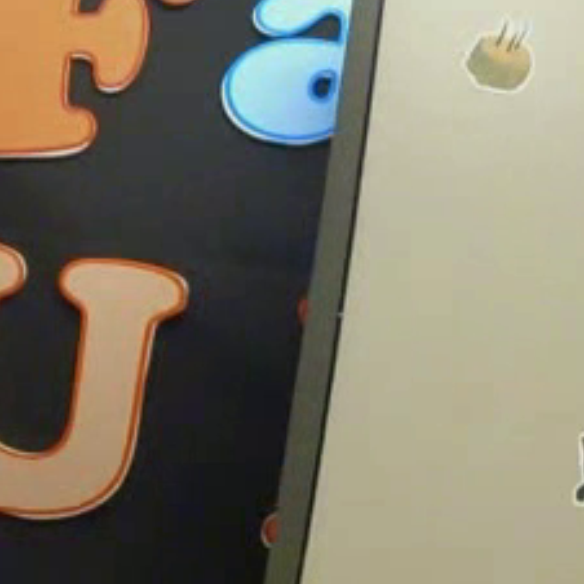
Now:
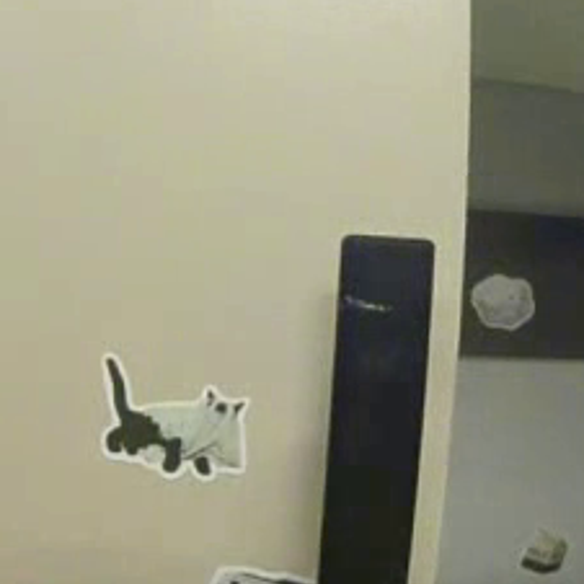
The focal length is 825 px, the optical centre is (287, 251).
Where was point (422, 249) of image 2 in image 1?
out of view
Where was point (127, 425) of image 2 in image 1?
out of view
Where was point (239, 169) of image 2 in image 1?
out of view
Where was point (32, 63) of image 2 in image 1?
[533, 224]
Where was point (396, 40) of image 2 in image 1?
out of view
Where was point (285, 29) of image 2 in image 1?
out of view
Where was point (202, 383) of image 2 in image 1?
out of view
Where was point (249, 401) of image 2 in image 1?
out of view
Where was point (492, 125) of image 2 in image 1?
out of view
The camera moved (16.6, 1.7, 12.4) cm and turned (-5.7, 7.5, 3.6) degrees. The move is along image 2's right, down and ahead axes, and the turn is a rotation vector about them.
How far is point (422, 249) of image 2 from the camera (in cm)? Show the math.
Same point in image 1: out of view, so can't triangulate
Depth: about 27.1 cm
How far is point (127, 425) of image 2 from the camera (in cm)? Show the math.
Same point in image 1: out of view, so can't triangulate
Depth: about 28.7 cm
